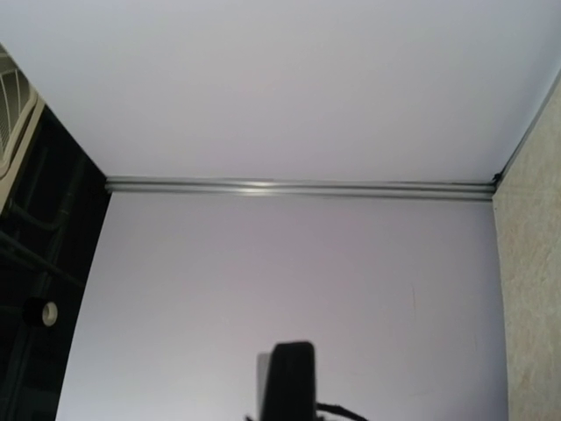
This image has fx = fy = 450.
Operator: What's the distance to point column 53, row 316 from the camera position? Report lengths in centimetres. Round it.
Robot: 234 cm.
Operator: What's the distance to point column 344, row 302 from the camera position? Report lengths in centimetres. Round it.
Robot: 92 cm.
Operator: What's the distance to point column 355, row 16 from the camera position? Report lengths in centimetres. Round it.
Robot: 59 cm.
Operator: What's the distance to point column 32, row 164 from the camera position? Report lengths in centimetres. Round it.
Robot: 265 cm.
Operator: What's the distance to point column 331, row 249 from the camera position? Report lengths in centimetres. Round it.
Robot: 98 cm.
